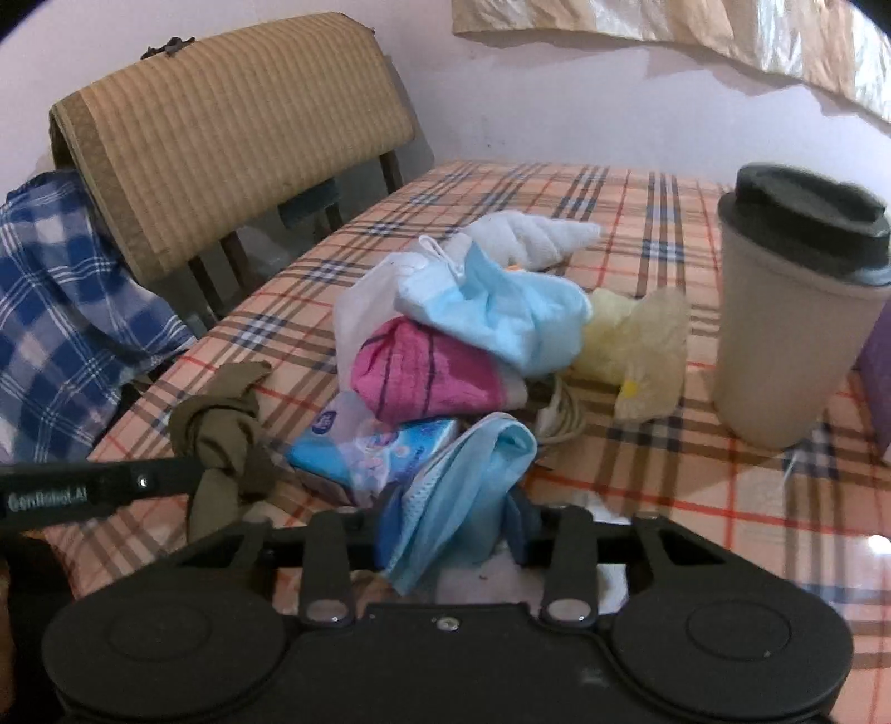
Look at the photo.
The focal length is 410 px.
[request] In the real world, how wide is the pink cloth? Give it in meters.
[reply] 0.042
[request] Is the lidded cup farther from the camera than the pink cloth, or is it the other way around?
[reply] pink cloth
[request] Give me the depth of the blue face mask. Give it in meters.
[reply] 0.119
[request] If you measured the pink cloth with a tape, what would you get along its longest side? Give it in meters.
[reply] 0.063
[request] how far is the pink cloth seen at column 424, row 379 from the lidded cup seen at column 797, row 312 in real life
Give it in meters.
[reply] 0.153
